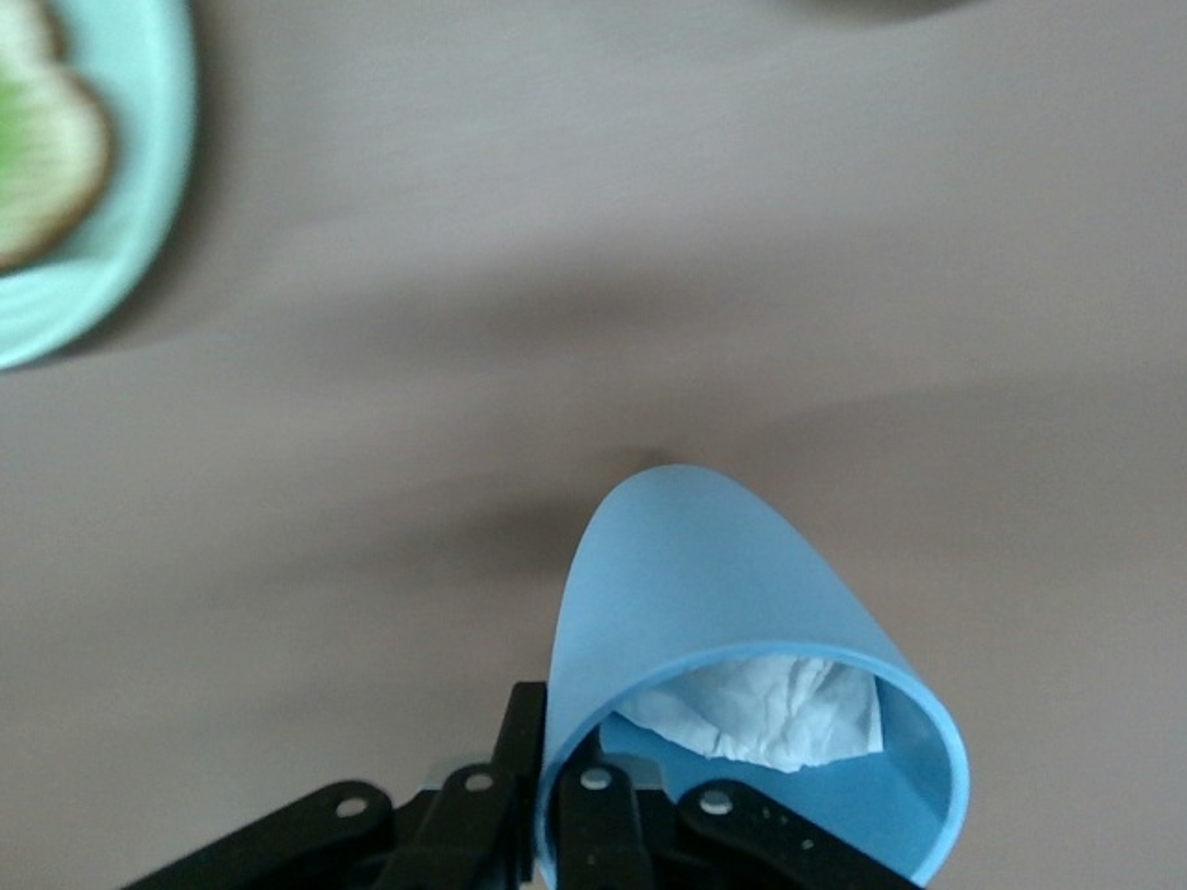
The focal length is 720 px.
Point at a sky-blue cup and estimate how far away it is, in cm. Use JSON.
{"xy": [690, 575], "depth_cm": 14.7}
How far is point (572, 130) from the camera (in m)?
0.224
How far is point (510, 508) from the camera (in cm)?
26.8
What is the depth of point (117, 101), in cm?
20.7
